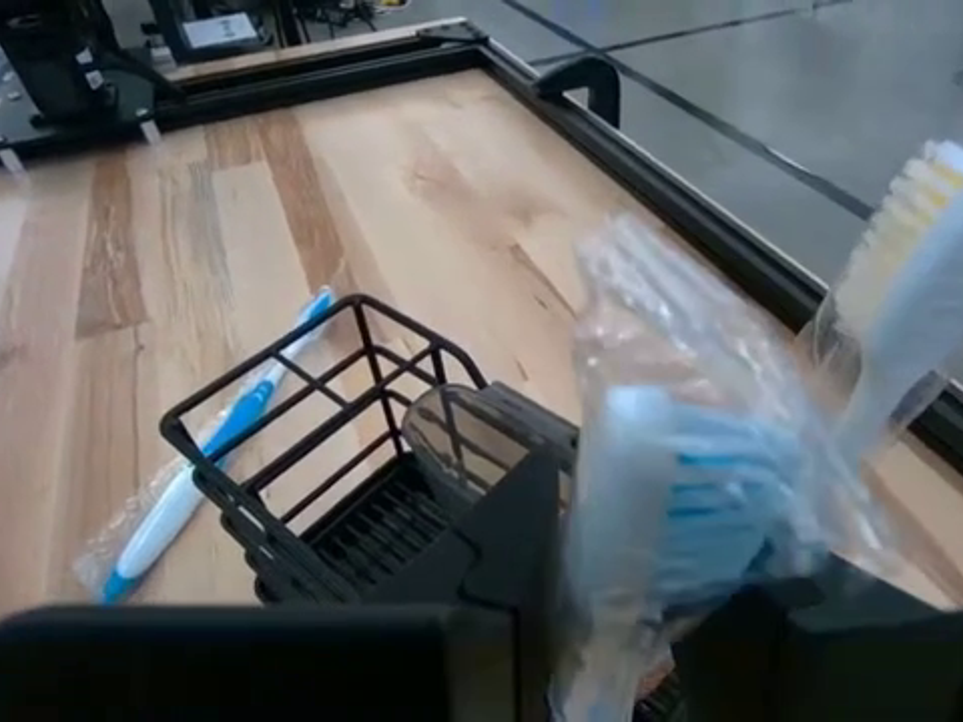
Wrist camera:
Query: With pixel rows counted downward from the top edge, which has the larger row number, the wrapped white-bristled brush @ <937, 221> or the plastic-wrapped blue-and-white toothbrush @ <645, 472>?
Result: The plastic-wrapped blue-and-white toothbrush.
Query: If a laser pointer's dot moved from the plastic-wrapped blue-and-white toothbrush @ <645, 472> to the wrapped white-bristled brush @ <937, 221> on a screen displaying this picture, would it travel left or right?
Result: Right.
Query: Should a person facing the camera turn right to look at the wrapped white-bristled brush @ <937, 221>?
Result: No.
